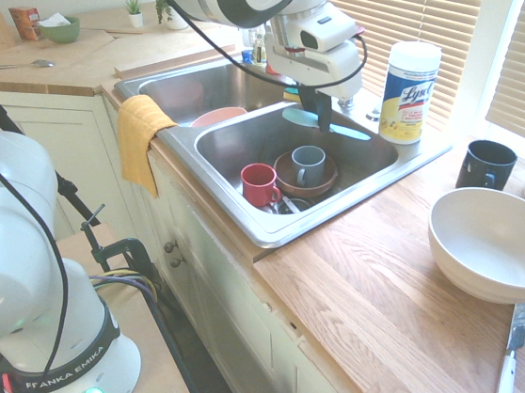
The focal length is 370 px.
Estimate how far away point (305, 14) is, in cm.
48.6
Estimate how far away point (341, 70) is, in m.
0.488
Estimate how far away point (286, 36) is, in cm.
51.1
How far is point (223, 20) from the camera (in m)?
0.446
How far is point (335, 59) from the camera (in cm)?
48.1
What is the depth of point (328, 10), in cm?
49.8
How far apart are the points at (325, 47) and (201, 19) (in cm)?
16.6
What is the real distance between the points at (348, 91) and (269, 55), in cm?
18.8
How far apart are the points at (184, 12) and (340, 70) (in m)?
0.219
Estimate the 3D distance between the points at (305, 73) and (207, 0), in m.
0.191
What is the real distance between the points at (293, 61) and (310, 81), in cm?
4.3
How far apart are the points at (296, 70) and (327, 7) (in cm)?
11.2
